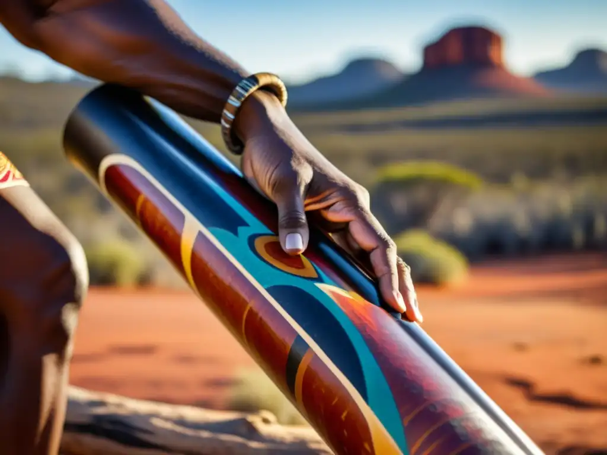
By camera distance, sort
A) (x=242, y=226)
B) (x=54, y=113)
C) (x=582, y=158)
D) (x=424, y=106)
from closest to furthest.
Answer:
(x=242, y=226) → (x=582, y=158) → (x=54, y=113) → (x=424, y=106)

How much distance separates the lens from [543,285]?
7566 millimetres

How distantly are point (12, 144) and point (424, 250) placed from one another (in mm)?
21871

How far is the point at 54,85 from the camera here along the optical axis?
137ft

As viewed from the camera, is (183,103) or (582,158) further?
(582,158)

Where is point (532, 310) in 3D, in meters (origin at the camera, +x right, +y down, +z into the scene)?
(2.09, 0.76, 6.29)

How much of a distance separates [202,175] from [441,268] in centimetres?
689

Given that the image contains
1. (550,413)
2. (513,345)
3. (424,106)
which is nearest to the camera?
(550,413)

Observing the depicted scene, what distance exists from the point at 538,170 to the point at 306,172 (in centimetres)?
2282

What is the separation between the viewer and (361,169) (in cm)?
1995

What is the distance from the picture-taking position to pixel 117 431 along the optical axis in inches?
92.5

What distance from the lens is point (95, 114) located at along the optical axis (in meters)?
1.41

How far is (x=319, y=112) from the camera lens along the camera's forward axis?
5162cm

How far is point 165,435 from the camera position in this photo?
7.50 ft

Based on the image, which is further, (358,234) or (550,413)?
(550,413)

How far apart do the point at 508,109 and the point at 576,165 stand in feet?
76.4

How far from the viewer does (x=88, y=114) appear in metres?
1.41

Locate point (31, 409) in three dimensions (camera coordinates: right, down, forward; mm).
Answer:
(-458, 305, 1153)

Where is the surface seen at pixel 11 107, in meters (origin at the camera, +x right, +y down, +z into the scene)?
(-15.22, -6.26, 35.78)

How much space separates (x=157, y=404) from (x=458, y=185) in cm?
1126

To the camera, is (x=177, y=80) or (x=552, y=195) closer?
(x=177, y=80)

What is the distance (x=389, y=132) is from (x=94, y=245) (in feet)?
106

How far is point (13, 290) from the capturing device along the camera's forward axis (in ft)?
3.76
